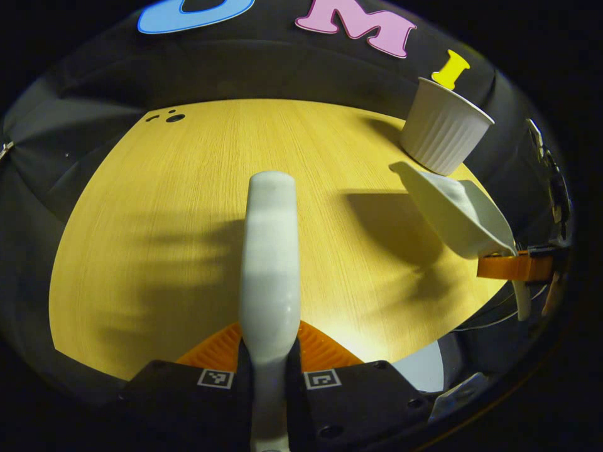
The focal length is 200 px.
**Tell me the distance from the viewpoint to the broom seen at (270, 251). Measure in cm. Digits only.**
11.4

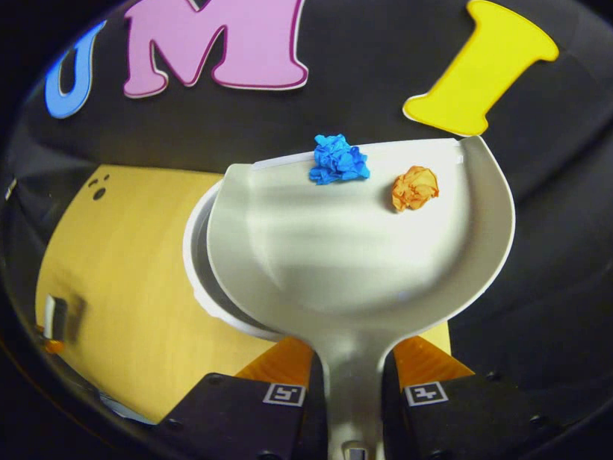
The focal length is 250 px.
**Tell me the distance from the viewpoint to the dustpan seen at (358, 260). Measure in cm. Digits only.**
16.0

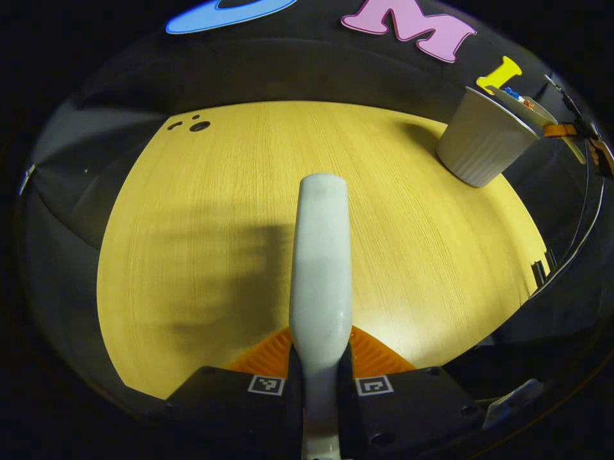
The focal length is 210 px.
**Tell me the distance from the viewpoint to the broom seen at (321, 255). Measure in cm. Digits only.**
11.6

